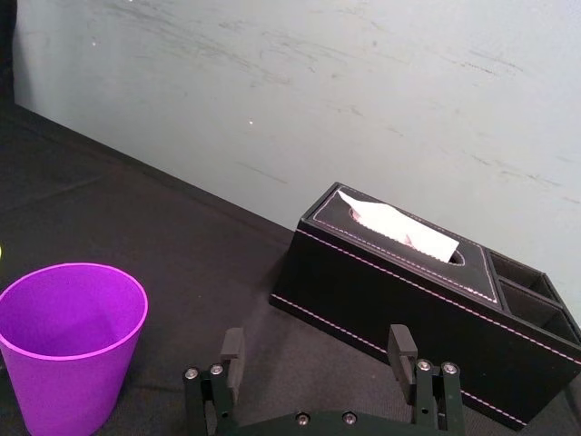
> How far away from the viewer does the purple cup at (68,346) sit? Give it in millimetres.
211 mm
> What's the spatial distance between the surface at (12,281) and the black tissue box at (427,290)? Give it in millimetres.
319 mm
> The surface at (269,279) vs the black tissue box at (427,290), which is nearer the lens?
the black tissue box at (427,290)
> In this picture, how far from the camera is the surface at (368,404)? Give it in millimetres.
276 mm
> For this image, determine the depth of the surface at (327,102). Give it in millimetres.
655 mm
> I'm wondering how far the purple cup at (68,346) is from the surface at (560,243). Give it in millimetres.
717 mm
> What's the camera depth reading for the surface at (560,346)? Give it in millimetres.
260 mm
